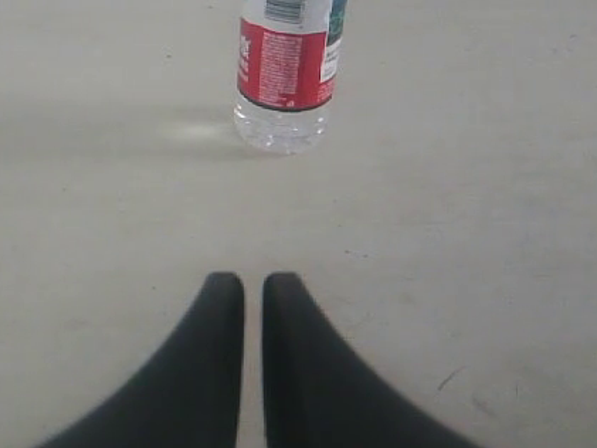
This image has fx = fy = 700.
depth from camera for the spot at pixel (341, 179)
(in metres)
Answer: 0.425 m.
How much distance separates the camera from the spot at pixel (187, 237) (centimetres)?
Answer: 36.6 cm.
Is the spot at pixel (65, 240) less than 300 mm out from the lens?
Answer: No.
